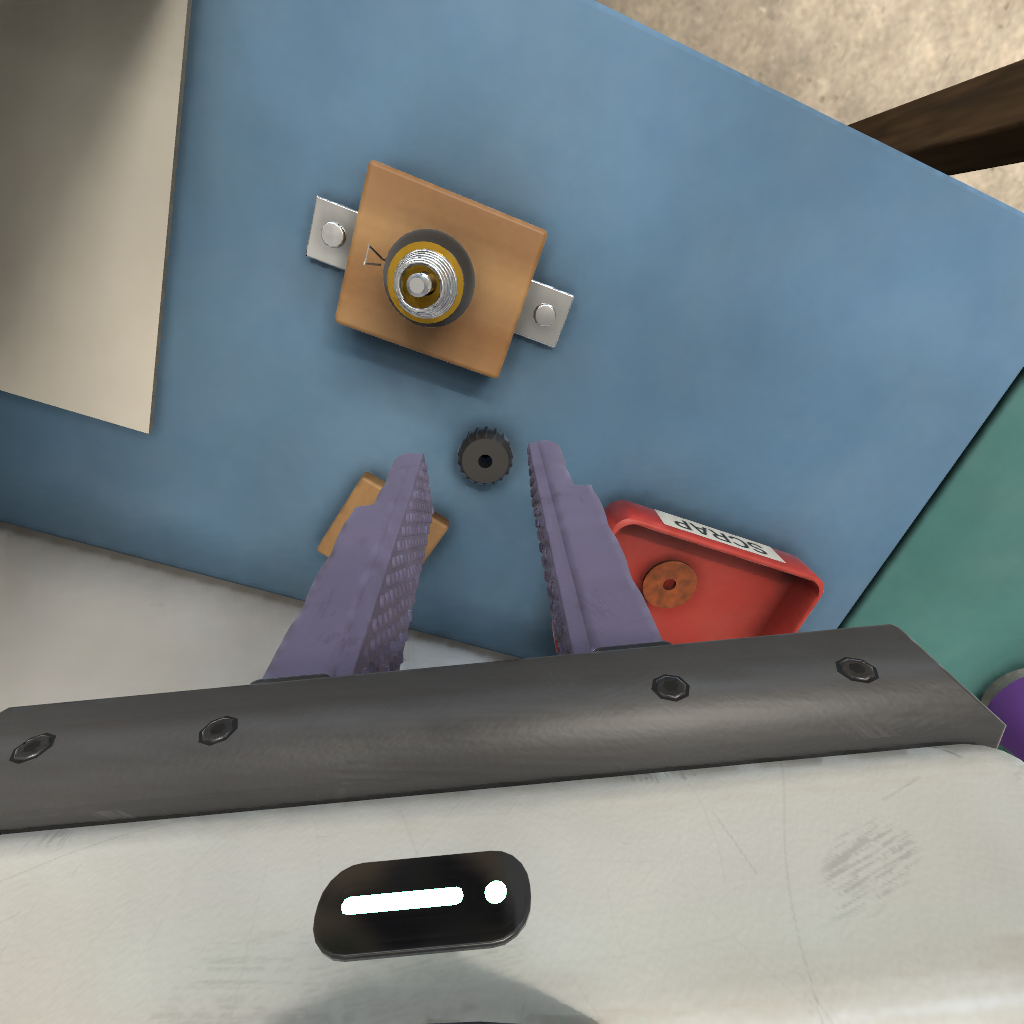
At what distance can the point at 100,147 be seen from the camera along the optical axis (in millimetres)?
216

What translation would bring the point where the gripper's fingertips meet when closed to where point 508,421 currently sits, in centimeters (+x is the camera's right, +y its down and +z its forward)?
(1.0, -3.1, 6.3)

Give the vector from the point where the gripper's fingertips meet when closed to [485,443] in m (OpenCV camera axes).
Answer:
(0.000, -0.019, 0.051)

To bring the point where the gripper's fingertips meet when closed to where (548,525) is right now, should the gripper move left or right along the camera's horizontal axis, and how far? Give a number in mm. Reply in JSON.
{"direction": "right", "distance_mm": 21}

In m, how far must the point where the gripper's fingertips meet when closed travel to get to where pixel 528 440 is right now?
0.074

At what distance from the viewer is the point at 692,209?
0.236 metres

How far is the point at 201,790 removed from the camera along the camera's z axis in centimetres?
6.3

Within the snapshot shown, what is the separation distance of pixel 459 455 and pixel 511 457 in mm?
25

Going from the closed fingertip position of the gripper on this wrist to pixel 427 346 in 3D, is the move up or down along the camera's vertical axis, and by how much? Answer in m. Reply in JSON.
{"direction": "up", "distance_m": 0.055}

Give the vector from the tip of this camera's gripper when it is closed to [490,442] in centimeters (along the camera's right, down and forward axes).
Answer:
(0.2, -1.9, 5.0)

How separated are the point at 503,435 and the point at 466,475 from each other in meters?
0.026

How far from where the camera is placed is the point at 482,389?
0.264 metres

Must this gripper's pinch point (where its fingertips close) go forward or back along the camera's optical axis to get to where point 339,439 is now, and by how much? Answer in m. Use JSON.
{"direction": "forward", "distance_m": 0.063}

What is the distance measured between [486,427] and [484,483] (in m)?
0.027

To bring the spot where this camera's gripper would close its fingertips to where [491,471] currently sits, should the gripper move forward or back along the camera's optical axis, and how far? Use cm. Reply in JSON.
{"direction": "forward", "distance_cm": 5.6}

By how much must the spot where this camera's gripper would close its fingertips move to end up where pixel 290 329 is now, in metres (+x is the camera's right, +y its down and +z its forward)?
(-0.087, -0.069, 0.042)

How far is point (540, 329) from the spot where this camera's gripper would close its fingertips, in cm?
8.5

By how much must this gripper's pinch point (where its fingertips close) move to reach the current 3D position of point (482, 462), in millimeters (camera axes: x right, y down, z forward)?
(-2, -11, 62)

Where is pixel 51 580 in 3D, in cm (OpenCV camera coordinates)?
(-22.0, 3.3, 26.5)

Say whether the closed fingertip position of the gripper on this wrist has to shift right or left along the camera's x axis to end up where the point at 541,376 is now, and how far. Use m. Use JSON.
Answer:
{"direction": "right", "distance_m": 0.026}
